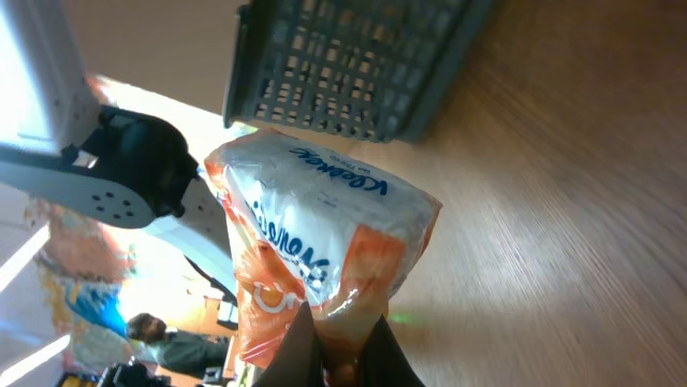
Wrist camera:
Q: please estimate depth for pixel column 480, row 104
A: Estimated at 39.7 centimeters.
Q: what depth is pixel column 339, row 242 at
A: Pixel column 339, row 242 sits about 7.7 centimeters away.
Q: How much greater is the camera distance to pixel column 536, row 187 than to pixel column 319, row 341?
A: 20.4 centimeters.
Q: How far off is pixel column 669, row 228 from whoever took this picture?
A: Maybe 18.4 centimeters.
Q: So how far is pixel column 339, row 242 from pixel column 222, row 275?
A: Straight line: 34.3 centimeters.
